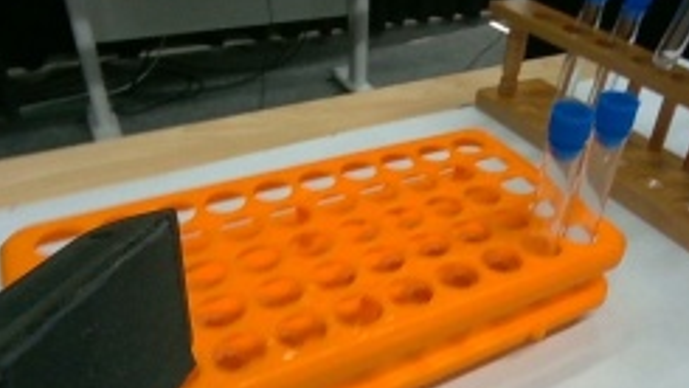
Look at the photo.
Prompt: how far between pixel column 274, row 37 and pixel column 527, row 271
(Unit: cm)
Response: 220.8

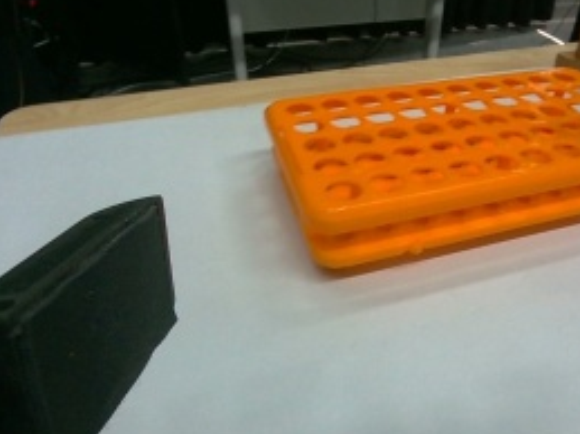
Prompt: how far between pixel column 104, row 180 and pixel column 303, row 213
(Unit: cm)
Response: 16.7

